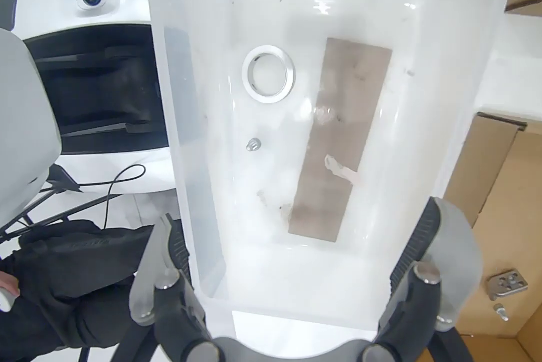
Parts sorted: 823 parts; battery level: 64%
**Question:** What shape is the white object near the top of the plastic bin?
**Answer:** A round ring

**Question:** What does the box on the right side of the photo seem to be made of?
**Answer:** It seems to be made of brown cardboard.

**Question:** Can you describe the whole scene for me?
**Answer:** A gripper with two grey and black fingers is held over a pale, see-through bin with a few items lying in it. A brown box holding small metal parts is on the right. On the left there are white and black equipment, some cables and part of a person in dark clothing.

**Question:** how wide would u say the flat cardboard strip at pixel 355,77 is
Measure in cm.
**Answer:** 5.8

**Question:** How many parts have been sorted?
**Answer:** 823 parts have been sorted.

